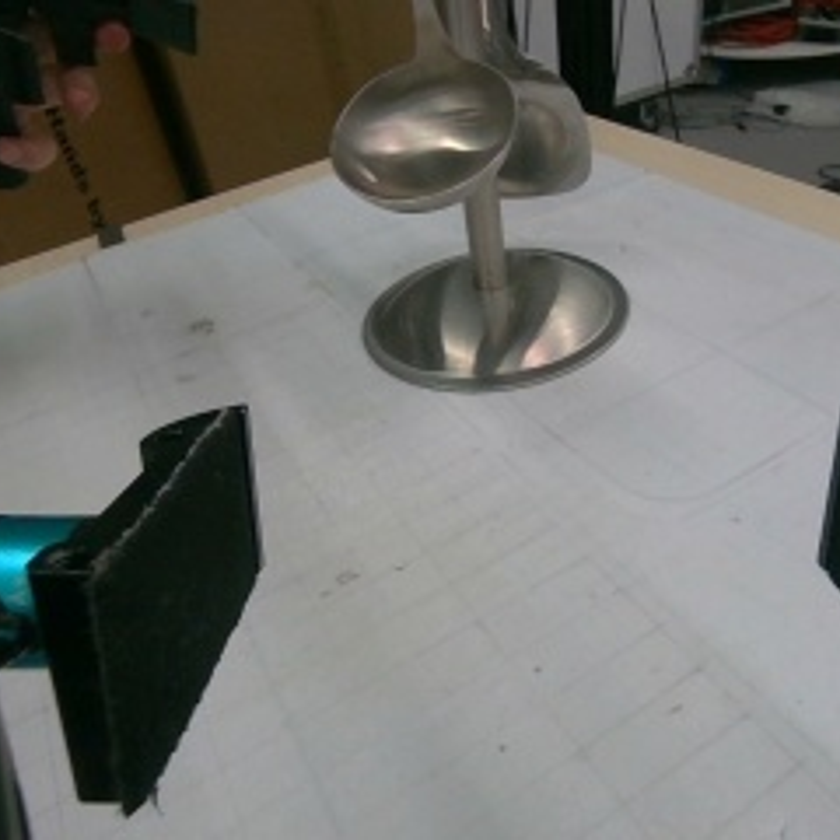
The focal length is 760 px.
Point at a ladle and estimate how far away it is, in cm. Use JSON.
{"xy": [421, 131], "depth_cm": 29.3}
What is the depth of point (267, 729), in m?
0.24
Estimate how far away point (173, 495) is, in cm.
7.7
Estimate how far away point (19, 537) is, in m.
0.07
